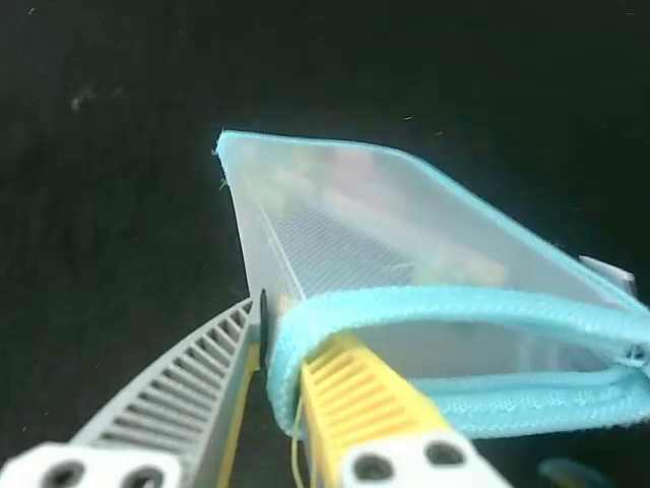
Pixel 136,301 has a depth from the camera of 12 inches.
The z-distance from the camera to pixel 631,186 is 13 inches.
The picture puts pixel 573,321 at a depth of 5 inches.
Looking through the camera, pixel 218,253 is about 12 inches away.
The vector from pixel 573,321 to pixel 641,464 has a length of 9 inches.
